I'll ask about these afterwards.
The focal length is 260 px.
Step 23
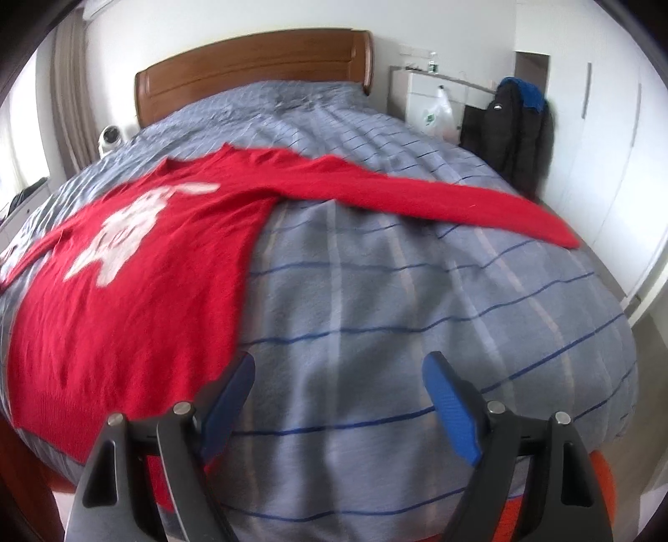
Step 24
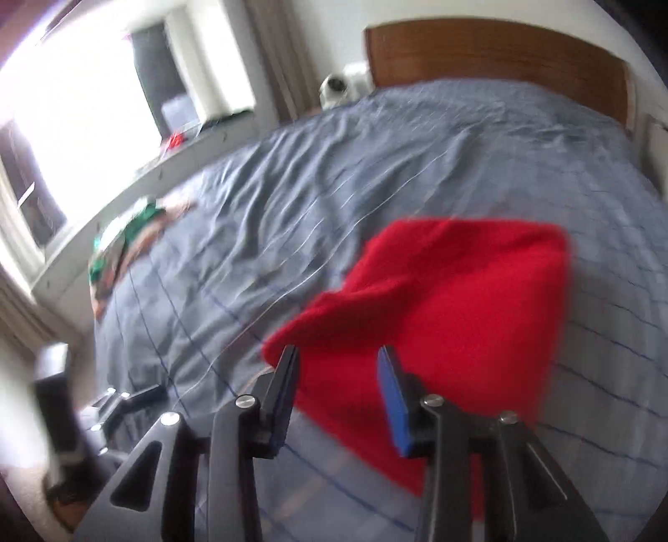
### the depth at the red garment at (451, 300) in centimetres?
15.9 centimetres.

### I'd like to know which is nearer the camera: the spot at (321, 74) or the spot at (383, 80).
The spot at (383, 80).

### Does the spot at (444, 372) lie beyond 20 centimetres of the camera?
No.

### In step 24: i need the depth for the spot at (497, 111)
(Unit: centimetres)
68.8 centimetres.

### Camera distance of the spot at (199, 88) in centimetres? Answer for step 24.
170.5 centimetres.

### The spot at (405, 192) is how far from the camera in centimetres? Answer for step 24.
32.8 centimetres.

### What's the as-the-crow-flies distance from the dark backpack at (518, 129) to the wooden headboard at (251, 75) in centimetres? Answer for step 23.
177.4 centimetres.

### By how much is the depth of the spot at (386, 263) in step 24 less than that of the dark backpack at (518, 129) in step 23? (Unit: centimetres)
91.4 centimetres.

